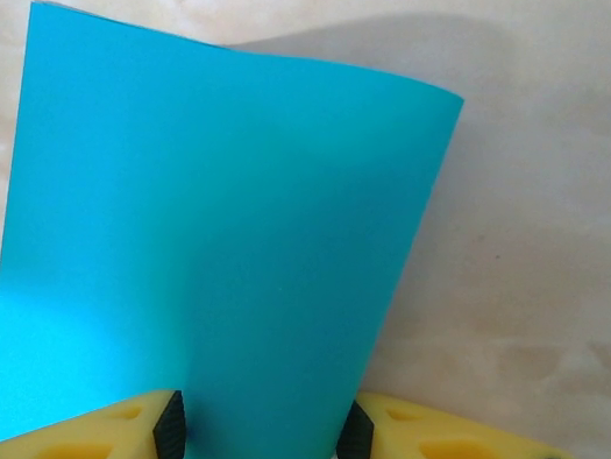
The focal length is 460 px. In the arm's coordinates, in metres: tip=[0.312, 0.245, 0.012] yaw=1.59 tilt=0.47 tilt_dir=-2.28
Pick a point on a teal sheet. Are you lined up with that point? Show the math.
Teal sheet: at (214, 204)
Going straight down, the gripper lands at: (266, 412)
Gap right in the image ≈ -0.010 m
Gap up in the image ≈ 0.042 m
Image right, in the arm's axes = (cos(yaw), sin(yaw)) = (cos(1.59), sin(1.59)) = (-0.019, 1.000)
Image up, in the arm's axes = (-sin(yaw), cos(yaw)) = (-1.000, -0.019)
Move = gap right × image right + gap up × image up = -0.010 × (-0.019, 1.000) + 0.042 × (-1.000, -0.019) = (-0.042, -0.011) m
Goal = tip + move = (0.312, 0.245) + (-0.042, -0.011) = (0.270, 0.234) m
Distance to move = √((-0.042)² + (-0.011)²) = 0.043 m
Lined up (within 0.02 m)? 0.043 ≥ 0.02, so no
